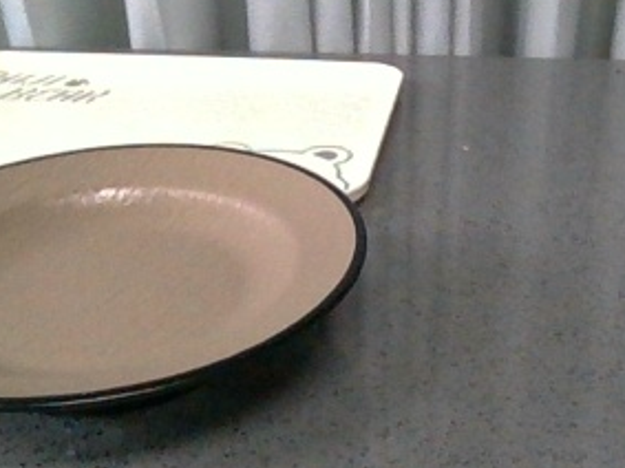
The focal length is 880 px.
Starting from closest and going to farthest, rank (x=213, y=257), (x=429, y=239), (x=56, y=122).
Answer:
(x=213, y=257)
(x=429, y=239)
(x=56, y=122)

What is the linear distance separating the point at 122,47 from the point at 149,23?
0.08m

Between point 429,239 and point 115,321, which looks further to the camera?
point 429,239

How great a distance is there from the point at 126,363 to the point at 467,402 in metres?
0.14

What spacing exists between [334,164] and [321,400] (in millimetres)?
249

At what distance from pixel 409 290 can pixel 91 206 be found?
16.6 cm

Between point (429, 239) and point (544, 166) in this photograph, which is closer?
point (429, 239)

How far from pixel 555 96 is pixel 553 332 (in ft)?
1.17

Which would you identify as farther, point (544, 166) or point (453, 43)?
point (453, 43)

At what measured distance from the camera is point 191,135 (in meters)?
0.63

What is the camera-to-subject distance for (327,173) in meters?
0.56

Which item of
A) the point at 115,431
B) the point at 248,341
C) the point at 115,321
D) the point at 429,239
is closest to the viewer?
the point at 248,341

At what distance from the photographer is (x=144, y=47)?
848 millimetres

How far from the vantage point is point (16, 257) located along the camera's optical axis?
1.405 ft

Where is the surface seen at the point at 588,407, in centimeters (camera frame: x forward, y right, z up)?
(34.1, 11.1, -7.0)

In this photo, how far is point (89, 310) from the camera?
0.39m

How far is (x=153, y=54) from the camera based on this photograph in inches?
32.00

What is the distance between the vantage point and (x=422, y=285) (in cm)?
43.7

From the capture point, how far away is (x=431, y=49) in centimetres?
81.2

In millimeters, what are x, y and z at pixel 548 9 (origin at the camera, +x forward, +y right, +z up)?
(784, 212, 200)

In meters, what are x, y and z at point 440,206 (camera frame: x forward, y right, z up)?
(0.521, 0.076, 0.016)

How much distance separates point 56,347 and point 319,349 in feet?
0.36

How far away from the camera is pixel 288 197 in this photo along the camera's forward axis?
0.44 m
